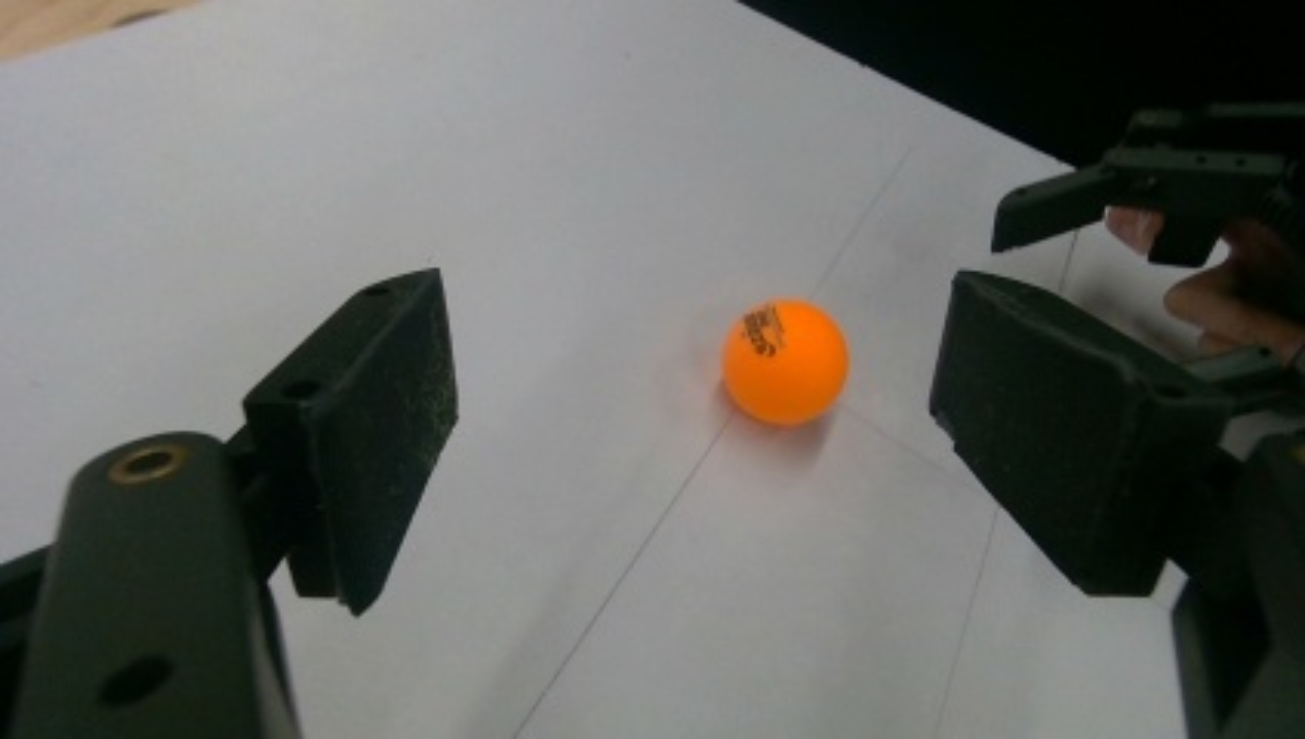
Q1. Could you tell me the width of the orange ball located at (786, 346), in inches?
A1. Probably around 1.5 in.

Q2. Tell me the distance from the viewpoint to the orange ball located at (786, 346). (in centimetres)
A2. Roughly 19.9 cm.

